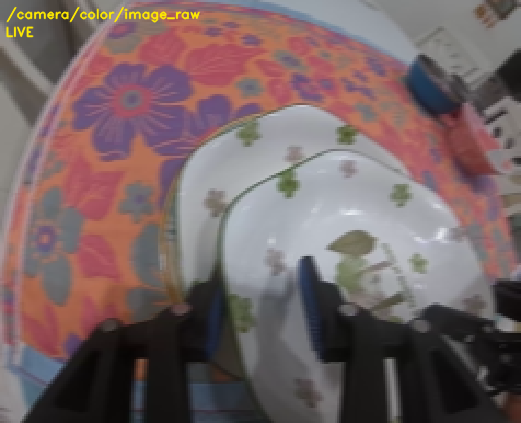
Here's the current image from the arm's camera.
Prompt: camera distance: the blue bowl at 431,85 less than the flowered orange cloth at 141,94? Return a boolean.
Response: false

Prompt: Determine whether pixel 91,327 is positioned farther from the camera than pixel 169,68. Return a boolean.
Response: false

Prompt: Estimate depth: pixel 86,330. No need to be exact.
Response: 110 mm

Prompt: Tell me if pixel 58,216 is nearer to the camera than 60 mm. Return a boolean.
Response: false

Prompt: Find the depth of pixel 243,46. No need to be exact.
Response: 241 mm

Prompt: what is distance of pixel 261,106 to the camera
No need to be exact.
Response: 210 mm

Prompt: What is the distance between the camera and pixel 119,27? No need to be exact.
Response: 204 mm

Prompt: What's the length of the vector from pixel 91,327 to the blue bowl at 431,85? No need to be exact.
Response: 491 mm

